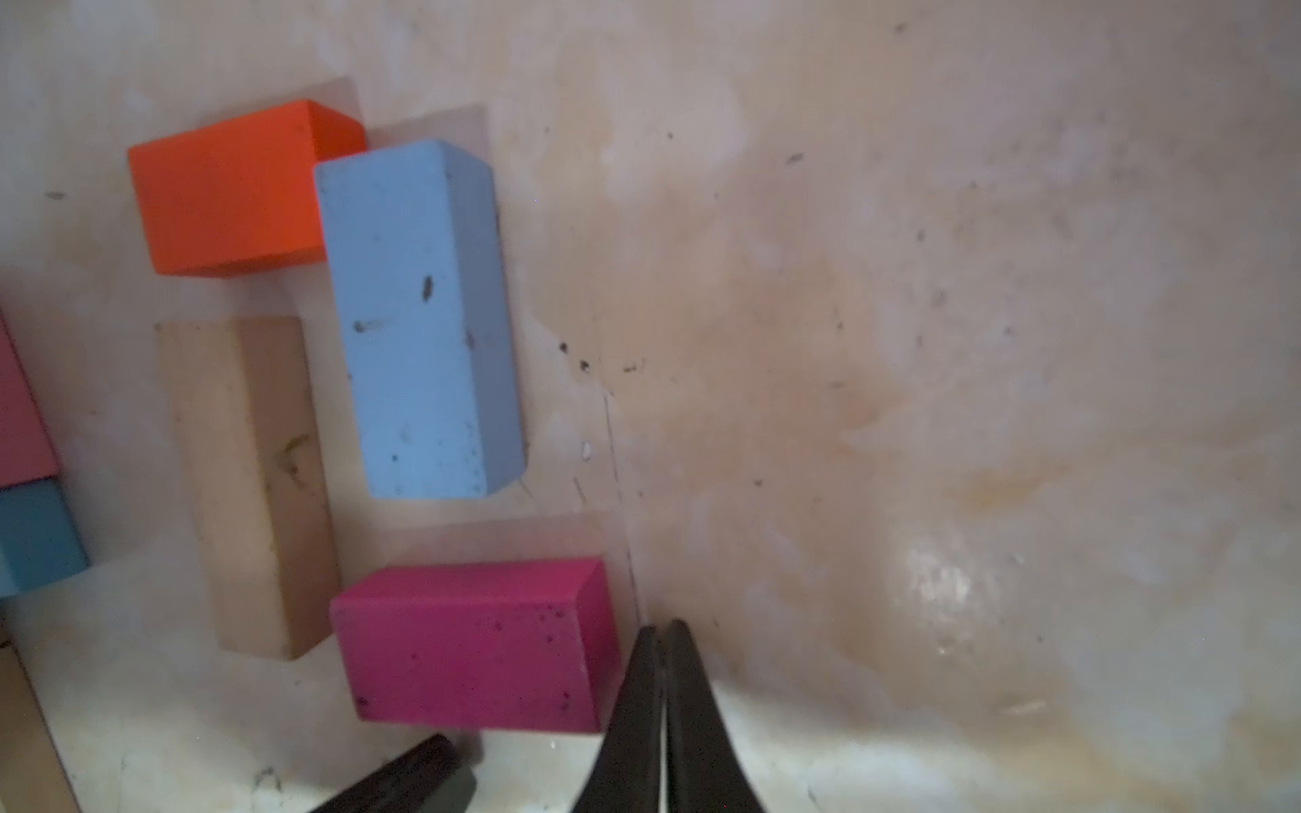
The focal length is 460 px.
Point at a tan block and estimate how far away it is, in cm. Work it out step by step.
Location: (232, 365)
Endpoints: (226, 321), (278, 657)
Apparent span = sqrt((278 - 226)^2 + (657 - 321)^2) = 340 px
Actual span ≈ 7.4 cm
Distance from the camera = focal length * actual span / apparent span = 460 * 7.4 / 340 = 10.0 cm
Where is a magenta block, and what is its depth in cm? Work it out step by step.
Location: (467, 645)
Endpoints: (343, 657), (618, 644)
Apparent span = sqrt((618 - 343)^2 + (657 - 644)^2) = 275 px
Actual span ≈ 6.2 cm
Distance from the camera = focal length * actual span / apparent span = 460 * 6.2 / 275 = 10.4 cm
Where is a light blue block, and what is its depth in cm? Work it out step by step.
Location: (408, 207)
Endpoints: (343, 335), (507, 310)
Apparent span = sqrt((507 - 343)^2 + (335 - 310)^2) = 166 px
Actual span ≈ 3.2 cm
Distance from the camera = focal length * actual span / apparent span = 460 * 3.2 / 166 = 8.9 cm
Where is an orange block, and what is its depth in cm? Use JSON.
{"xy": [223, 179], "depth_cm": 9.3}
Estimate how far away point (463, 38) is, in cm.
9.0
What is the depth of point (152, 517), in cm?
13.3
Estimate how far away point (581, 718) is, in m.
0.091
